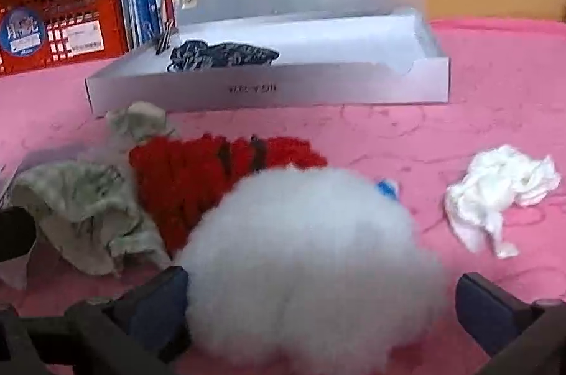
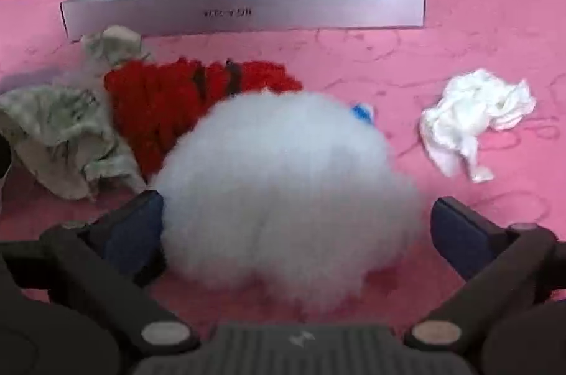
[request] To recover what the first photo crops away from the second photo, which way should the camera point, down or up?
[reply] Down
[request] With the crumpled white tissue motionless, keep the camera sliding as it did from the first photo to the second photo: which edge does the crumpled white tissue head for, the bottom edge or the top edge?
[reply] The top edge
